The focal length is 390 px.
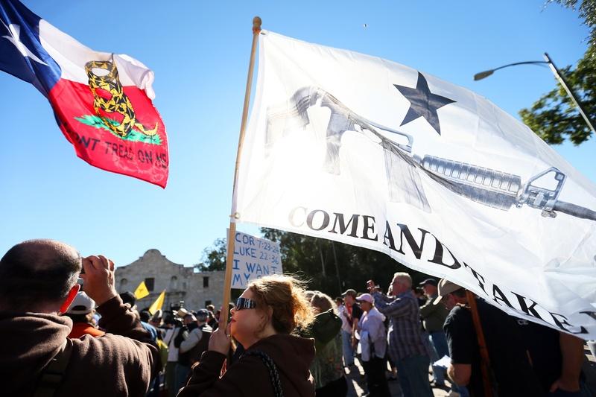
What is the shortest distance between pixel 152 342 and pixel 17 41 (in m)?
3.05

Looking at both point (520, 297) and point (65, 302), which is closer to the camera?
point (65, 302)

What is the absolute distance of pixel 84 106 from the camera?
3879 mm

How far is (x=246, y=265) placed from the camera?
5.95m

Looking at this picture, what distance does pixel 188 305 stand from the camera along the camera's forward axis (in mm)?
50844

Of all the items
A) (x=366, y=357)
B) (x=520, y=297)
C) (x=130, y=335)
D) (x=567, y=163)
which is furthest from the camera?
(x=366, y=357)

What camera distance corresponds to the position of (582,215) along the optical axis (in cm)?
291

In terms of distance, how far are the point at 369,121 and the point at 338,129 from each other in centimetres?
28

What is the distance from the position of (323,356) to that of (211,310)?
32.7ft

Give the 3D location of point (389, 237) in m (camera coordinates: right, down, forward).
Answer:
(0.68, 0.29, 2.93)

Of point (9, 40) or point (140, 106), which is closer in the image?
point (9, 40)

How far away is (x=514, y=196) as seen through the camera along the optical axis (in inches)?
119

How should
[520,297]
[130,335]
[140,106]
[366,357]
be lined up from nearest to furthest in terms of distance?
[130,335] → [520,297] → [140,106] → [366,357]

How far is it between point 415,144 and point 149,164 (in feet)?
8.68

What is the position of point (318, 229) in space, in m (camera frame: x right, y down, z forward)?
(0.15, 0.23, 2.96)

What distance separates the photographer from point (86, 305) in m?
2.47

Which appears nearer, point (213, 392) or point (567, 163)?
point (213, 392)

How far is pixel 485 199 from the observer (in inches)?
119

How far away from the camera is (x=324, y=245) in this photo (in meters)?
39.8

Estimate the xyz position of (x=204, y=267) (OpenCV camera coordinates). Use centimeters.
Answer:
(-1862, 1380, 7856)

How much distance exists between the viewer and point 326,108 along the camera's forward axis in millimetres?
3416

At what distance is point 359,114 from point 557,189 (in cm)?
163

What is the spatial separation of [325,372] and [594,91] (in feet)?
42.6
